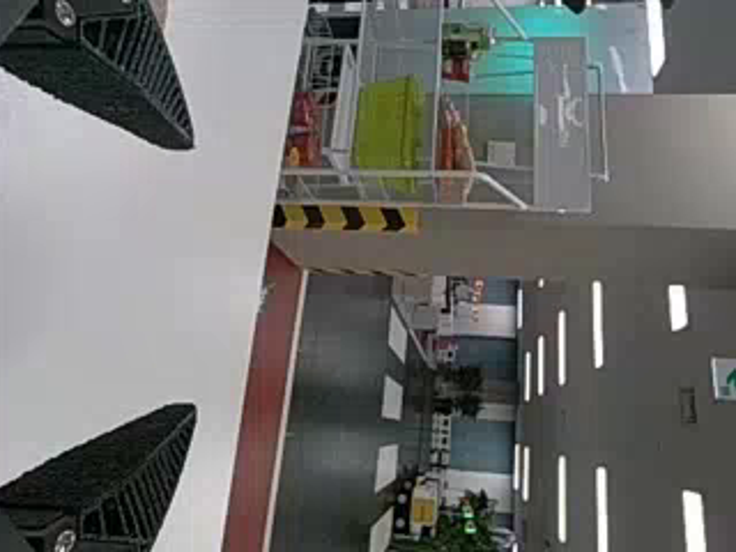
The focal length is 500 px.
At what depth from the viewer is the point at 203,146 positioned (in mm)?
467

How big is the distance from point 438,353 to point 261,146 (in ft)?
31.358

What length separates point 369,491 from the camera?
17.436ft

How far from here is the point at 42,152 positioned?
299mm

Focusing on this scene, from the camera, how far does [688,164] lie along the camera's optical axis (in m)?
2.052

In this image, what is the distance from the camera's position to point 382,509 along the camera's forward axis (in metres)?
6.057

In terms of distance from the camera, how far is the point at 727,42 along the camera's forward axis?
3172 millimetres

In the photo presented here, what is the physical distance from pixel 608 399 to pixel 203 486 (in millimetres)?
5731

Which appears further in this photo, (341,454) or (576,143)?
(341,454)

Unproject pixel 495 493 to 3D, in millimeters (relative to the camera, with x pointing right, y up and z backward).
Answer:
(2239, -3811, -8624)

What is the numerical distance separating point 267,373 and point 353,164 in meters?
1.569

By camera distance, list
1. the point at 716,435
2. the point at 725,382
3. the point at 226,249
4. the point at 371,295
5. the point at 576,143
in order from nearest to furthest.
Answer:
1. the point at 226,249
2. the point at 576,143
3. the point at 725,382
4. the point at 716,435
5. the point at 371,295

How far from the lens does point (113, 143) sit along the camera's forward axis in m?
0.356

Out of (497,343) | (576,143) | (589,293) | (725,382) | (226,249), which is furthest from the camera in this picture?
(497,343)

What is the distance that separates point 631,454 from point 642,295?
1524 millimetres

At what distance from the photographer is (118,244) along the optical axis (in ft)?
1.191

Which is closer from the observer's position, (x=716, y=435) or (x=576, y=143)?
(x=576, y=143)

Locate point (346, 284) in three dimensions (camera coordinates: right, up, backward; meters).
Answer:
(-0.182, -0.070, -4.313)

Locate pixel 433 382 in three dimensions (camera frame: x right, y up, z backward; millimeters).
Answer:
(1278, -2075, -9641)

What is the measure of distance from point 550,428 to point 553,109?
7.262 meters

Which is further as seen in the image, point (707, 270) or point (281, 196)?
point (707, 270)

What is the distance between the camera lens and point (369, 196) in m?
2.031

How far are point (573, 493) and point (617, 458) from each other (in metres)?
2.021
